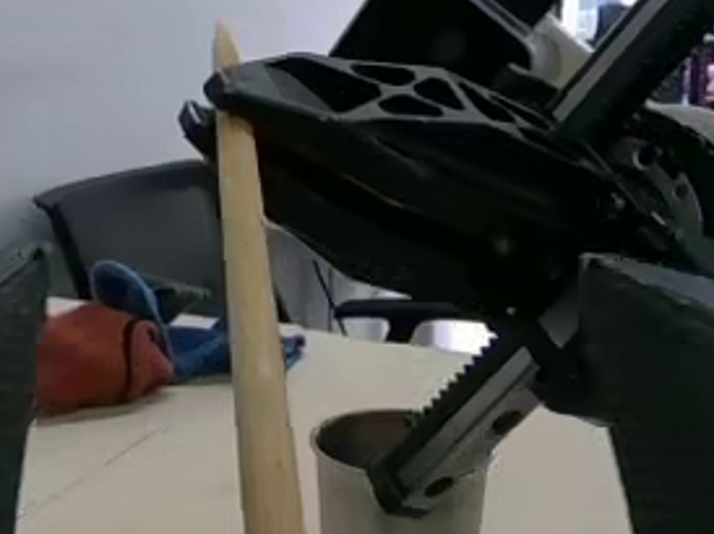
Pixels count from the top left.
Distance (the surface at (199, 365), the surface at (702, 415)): 601 mm
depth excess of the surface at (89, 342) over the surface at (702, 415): 542 mm
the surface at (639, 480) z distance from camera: 93 mm
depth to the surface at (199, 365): 665 mm
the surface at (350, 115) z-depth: 166 mm
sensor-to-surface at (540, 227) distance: 191 mm
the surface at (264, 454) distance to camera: 104 mm
